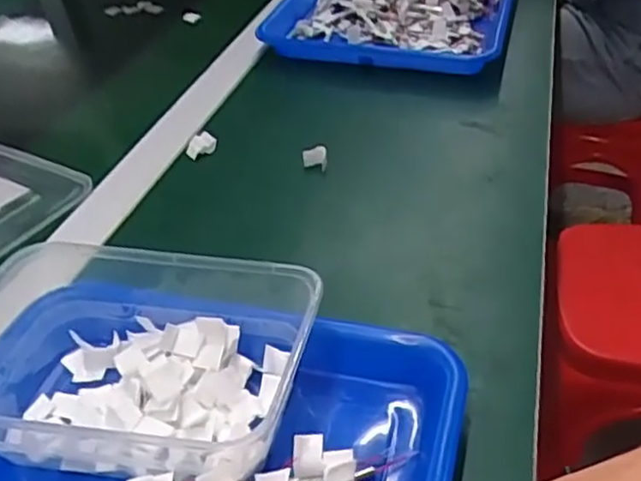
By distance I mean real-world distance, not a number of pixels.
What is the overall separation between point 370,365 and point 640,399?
0.52m

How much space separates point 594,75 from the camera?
3.401 feet

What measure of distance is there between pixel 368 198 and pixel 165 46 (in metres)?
0.47

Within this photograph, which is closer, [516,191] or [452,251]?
[452,251]

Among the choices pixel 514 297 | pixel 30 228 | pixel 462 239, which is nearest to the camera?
pixel 514 297

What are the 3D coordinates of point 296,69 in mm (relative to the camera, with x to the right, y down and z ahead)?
(-22, -172, 665)

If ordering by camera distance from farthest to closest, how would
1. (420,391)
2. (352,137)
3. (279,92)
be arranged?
1. (279,92)
2. (352,137)
3. (420,391)

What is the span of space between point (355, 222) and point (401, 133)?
0.368 ft

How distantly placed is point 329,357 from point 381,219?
0.509ft

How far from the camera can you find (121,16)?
2.718 ft

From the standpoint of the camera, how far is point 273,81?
638 mm

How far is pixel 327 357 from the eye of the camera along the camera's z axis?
361 mm

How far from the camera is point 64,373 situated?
15.04 inches

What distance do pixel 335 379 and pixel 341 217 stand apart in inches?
6.58

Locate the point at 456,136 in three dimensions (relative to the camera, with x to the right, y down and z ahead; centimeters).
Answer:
(11.6, -8.8, 54.2)

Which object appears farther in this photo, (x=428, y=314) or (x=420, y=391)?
(x=428, y=314)

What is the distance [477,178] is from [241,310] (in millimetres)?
228

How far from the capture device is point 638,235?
85.2 cm

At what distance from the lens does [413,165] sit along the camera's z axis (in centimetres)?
52.2

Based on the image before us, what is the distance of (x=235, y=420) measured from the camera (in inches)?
13.34

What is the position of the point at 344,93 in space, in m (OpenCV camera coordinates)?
(0.024, -0.137, 0.611)

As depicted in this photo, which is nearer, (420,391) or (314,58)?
(420,391)

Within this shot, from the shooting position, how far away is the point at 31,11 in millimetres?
1097
